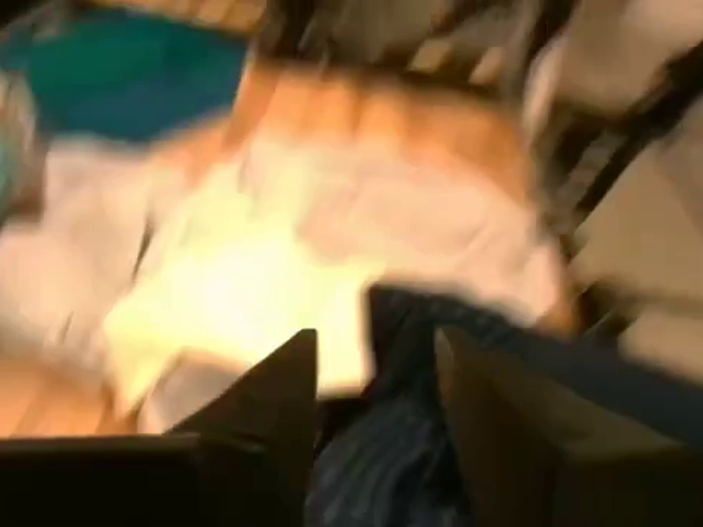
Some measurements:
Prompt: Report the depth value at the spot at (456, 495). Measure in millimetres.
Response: Around 267mm.

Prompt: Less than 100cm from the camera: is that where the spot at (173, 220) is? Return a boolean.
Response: True

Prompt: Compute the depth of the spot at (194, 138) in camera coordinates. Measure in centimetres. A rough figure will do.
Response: Around 59cm.

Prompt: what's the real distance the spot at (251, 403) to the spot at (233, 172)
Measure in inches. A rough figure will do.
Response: Around 19in.

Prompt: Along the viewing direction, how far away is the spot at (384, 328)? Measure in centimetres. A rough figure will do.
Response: Around 29cm.

